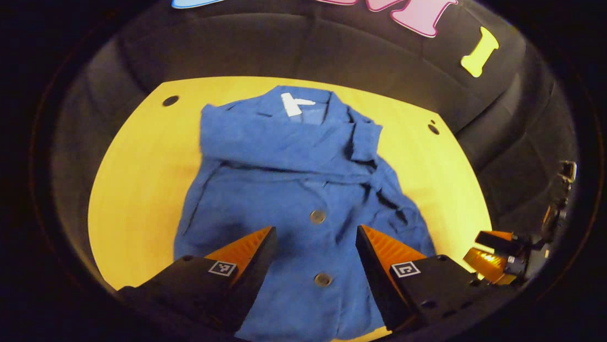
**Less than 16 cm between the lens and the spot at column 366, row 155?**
no

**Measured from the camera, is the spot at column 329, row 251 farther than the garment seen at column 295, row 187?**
no

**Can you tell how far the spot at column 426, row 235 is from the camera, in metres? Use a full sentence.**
The spot at column 426, row 235 is at a depth of 0.235 m.

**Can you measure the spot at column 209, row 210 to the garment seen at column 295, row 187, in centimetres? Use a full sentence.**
From the spot at column 209, row 210 to the garment seen at column 295, row 187 it is 14.0 cm.

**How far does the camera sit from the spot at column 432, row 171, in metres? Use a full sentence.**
Seen from the camera, the spot at column 432, row 171 lies at a depth of 0.358 m.

